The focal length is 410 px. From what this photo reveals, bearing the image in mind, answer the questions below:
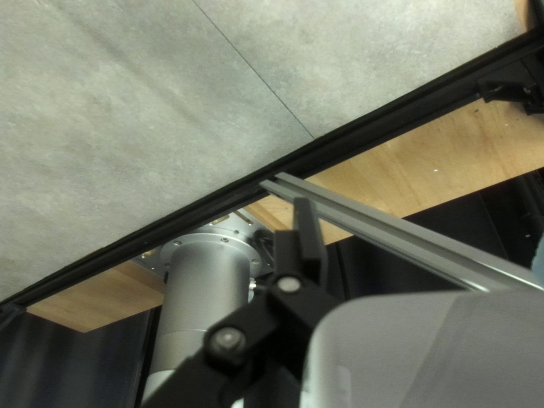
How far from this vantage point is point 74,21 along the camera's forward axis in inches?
10.75

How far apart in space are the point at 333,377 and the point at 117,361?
2.707 ft

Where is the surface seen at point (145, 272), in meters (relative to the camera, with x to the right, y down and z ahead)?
(-0.169, 0.091, 0.534)

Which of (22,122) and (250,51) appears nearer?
(250,51)

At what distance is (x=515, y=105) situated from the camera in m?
0.33

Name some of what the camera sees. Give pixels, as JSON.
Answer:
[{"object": "metal rail", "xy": [396, 232]}]

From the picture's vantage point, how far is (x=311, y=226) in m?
0.13

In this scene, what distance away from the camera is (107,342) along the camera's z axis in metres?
0.78

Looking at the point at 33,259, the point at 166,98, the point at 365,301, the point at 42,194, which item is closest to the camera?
the point at 365,301

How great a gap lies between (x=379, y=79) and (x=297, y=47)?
67 millimetres

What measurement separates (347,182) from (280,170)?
0.08 m

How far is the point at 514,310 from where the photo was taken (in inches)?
3.14

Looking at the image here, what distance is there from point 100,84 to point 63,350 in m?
0.57

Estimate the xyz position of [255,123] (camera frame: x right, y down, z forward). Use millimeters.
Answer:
(-14, -67, 340)

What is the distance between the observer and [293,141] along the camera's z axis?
0.36m

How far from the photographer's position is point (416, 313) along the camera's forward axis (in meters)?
0.08

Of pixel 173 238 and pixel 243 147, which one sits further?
pixel 173 238

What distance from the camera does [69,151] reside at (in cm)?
36.9
